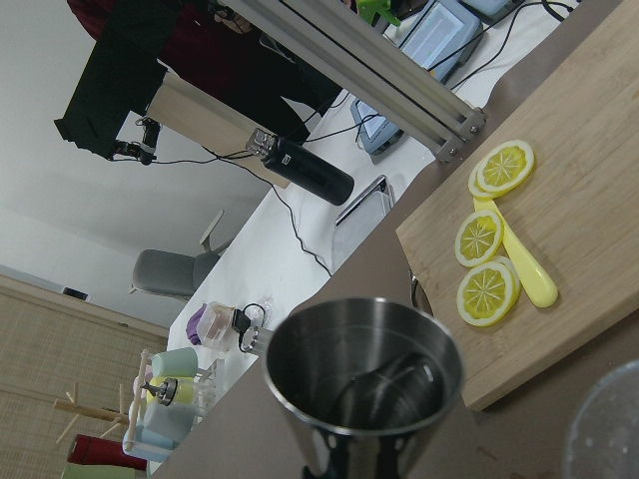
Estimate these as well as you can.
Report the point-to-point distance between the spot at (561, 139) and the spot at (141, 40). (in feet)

3.0

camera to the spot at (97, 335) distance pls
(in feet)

6.7

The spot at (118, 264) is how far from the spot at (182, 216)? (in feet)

1.7

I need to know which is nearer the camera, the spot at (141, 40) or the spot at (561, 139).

spot at (561, 139)

